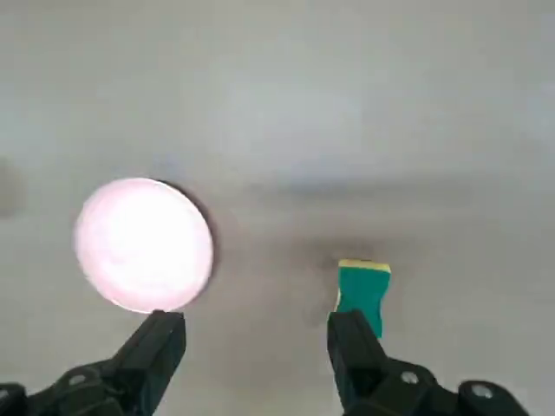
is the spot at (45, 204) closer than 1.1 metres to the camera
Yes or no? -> yes
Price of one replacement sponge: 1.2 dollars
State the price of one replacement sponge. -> 1.2 dollars
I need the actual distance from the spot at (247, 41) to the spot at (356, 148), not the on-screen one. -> 0.197 metres
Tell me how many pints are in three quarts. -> There are six pints in three quarts.
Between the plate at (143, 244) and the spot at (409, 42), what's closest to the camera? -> the spot at (409, 42)
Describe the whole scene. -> The view looks down on a smooth grey surface with soft shadows and reflections. A round, pinkish-white plate lies on the left, and a green sponge with a yellow edge is to the right of it. Two black gripper fingers reach in from the bottom of the image.
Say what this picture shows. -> A pale pink round plate and a green and yellow sponge lie on a plain grey surface, with two black gripper fingers at the bottom edge.
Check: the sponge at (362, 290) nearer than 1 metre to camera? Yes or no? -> yes
